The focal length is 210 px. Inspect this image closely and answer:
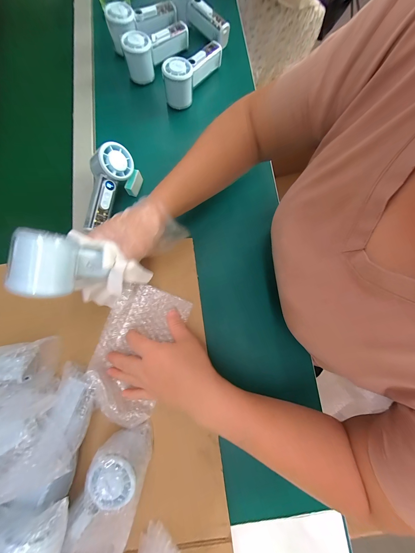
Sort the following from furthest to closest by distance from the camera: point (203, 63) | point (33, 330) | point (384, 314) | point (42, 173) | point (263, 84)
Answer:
point (42, 173)
point (263, 84)
point (203, 63)
point (33, 330)
point (384, 314)

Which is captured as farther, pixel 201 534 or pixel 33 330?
pixel 33 330

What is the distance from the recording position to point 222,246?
1.316ft

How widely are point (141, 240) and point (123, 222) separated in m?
0.032

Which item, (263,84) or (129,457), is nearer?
(129,457)

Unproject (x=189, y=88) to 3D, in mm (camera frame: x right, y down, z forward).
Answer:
(-35, -360, 397)

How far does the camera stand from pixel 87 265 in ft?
0.806

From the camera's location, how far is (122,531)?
23.7 centimetres

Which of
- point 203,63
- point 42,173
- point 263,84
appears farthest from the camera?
point 42,173

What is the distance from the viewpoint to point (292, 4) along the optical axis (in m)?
0.583

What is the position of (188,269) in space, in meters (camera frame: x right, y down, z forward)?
(-0.032, -0.011, 0.347)

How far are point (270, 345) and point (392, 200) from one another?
0.270 m

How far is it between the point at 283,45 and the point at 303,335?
0.899 metres

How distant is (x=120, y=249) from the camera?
0.878ft

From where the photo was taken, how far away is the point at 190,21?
45.5cm

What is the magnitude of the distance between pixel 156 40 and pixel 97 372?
60.8cm

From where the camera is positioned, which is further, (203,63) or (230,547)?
(203,63)

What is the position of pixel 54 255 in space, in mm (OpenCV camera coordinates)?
(-150, -20, 201)

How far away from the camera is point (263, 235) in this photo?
404 millimetres

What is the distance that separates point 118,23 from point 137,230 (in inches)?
17.83

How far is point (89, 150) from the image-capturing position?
19.77 inches

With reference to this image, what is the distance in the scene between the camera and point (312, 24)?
0.627 meters
